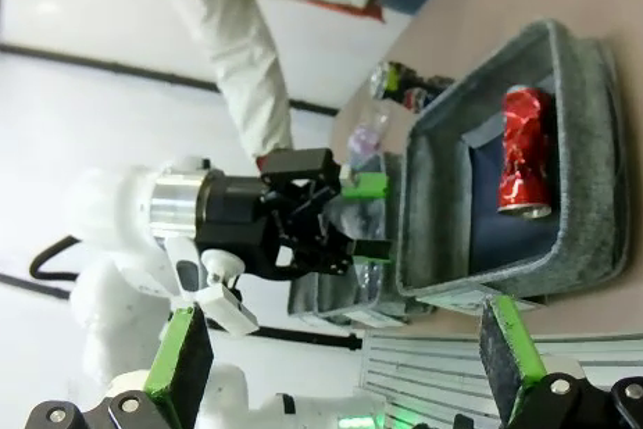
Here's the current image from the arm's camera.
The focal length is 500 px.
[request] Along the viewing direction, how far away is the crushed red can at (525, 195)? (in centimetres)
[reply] 42.0 cm
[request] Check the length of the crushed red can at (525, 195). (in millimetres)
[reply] 120 mm
